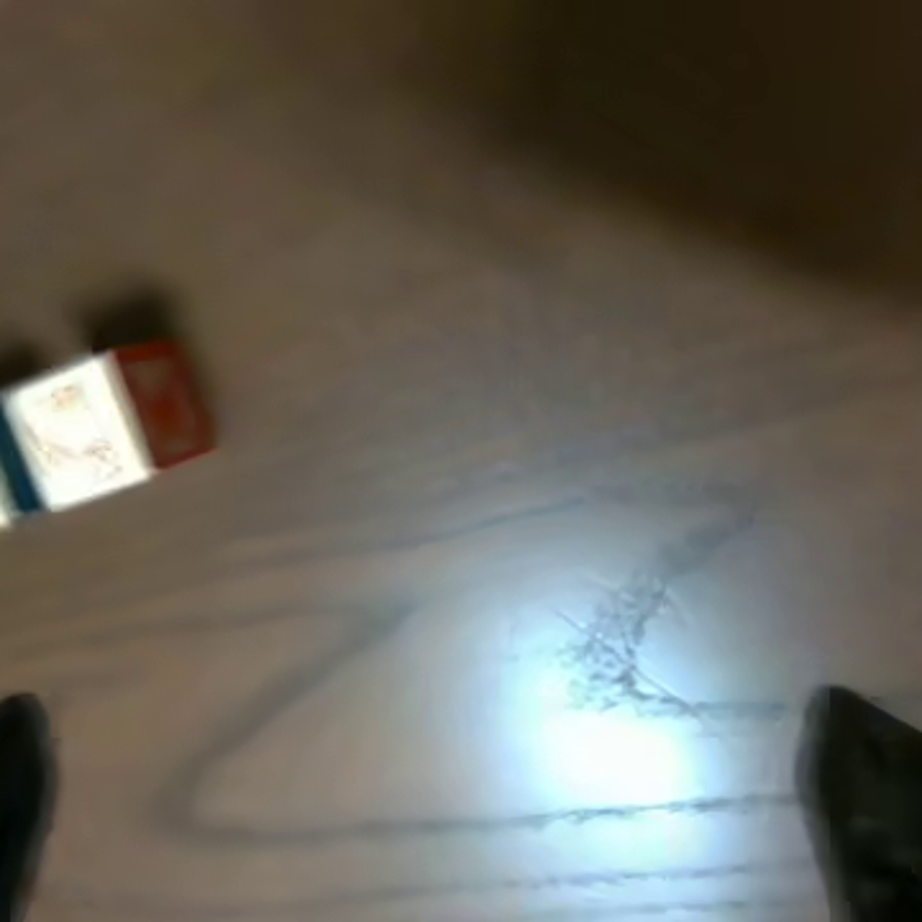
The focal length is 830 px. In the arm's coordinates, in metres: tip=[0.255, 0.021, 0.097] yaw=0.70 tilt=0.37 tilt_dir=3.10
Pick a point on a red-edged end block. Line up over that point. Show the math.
Red-edged end block: at (154, 370)
Where the gripper would land: (539, 532)
Gap right in the picture: about -0.091 m
Gap up in the picture: about 0.036 m
Picture right, in the arm's axes = (cos(yaw), sin(yaw)) = (cos(0.70), sin(0.70)) = (0.765, 0.644)
Picture up, in the arm's axes = (-sin(yaw), cos(yaw)) = (-0.644, 0.765)
Move = gap right * picture right + gap up * picture up = -0.091 * (0.765, 0.644) + 0.036 * (-0.644, 0.765) = (-0.093, -0.031) m
New position = tip + move = (0.255, 0.021) + (-0.093, -0.031) = (0.162, -0.010) m
Distance to move = sqrt((-0.093)^2 + (-0.031)^2) = 0.098 m
Lined up already (within 0.02 m)? 0.098 >= 0.02, so no
